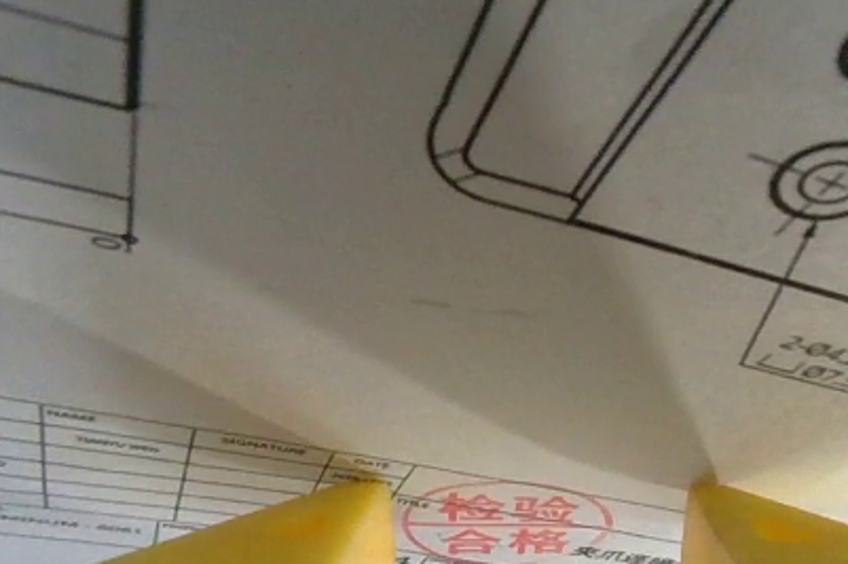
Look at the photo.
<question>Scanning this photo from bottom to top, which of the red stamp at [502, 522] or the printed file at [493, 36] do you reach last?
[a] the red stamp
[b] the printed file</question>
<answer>b</answer>
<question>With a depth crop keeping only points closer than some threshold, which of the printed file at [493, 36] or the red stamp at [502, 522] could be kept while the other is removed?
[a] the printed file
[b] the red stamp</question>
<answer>a</answer>
